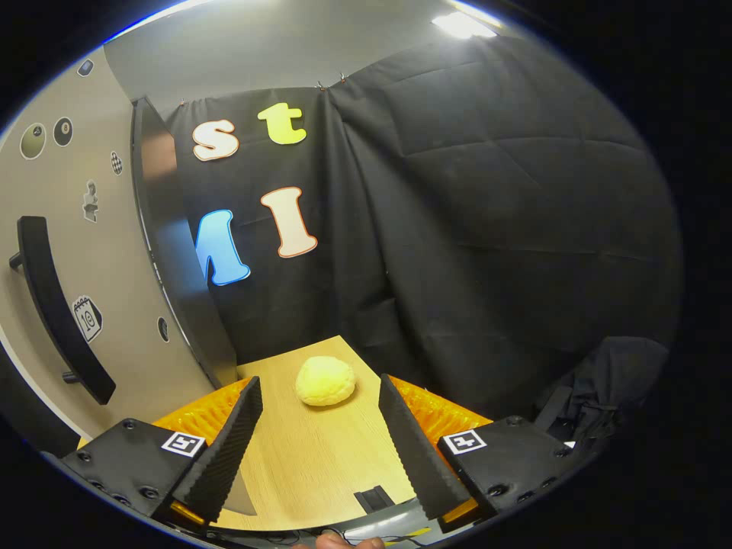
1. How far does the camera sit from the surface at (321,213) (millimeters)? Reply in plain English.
From the lens, the surface at (321,213) is about 375 mm away.
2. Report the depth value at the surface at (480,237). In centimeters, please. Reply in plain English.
The estimated depth of the surface at (480,237) from the camera is 28.9 cm.
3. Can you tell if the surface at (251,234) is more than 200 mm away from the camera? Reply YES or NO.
YES
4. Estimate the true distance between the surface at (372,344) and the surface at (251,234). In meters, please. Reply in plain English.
Between the surface at (372,344) and the surface at (251,234), the distance is 0.299 m.
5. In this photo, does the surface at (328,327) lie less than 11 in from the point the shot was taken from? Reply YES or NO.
NO
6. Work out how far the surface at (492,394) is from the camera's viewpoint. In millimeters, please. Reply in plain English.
Relative to the camera, the surface at (492,394) sits at a depth of 329 mm.
